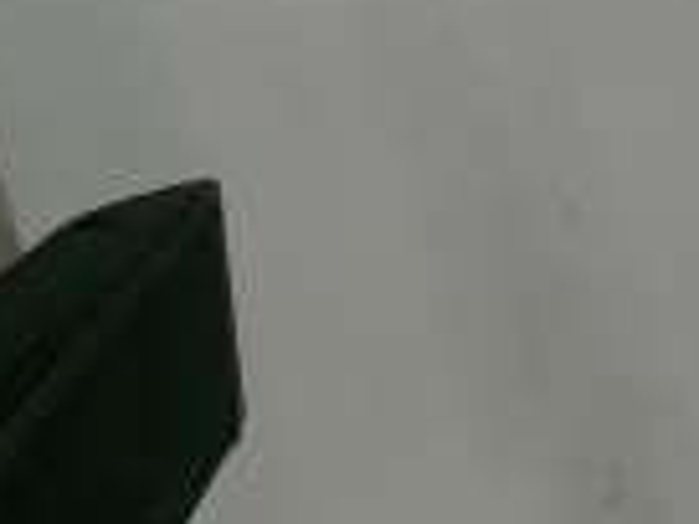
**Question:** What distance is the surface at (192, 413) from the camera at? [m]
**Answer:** around 0.093 metres

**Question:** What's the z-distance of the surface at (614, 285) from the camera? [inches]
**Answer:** around 9.6 inches

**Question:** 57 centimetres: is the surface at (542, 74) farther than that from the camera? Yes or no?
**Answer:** no

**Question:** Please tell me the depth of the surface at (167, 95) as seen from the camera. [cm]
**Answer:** around 26.1 centimetres

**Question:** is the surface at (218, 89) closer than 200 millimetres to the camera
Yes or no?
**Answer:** no

